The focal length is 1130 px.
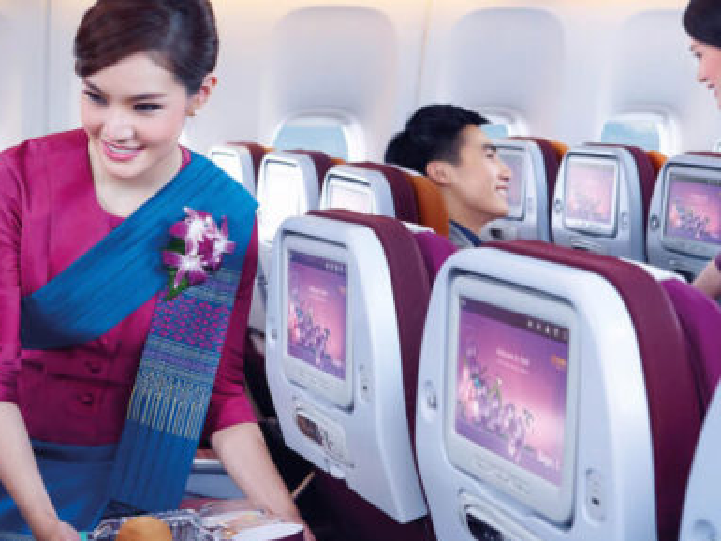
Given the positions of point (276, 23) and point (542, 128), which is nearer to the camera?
point (276, 23)

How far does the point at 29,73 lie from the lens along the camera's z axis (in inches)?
280

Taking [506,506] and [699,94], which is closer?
[506,506]

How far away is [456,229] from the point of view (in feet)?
10.6

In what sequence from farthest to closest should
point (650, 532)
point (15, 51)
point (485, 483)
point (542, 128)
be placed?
point (542, 128) → point (15, 51) → point (485, 483) → point (650, 532)

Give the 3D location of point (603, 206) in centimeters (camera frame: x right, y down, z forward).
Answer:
(119, -31, 560)

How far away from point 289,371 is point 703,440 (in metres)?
1.09

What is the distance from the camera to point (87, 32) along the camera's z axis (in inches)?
69.4

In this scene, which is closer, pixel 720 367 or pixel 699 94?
pixel 720 367

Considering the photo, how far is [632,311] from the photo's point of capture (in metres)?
1.26

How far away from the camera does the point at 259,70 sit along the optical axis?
7926 mm

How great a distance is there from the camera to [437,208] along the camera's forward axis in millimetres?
3029

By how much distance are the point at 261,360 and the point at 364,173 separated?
140 centimetres

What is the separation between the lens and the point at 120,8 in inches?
69.0

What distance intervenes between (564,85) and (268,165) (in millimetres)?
5164

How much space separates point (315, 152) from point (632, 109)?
5.81 meters

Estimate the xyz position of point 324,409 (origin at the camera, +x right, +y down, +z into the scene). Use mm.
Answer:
(-63, 243, 1979)

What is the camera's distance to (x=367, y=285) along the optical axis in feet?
5.83

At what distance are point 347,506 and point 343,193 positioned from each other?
1.29 m

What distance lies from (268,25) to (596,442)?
6960mm

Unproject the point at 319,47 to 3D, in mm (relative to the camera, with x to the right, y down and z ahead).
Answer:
(-298, -1598, 8137)

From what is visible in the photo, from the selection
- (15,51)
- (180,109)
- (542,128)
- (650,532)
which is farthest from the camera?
(542,128)

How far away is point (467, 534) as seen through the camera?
158cm
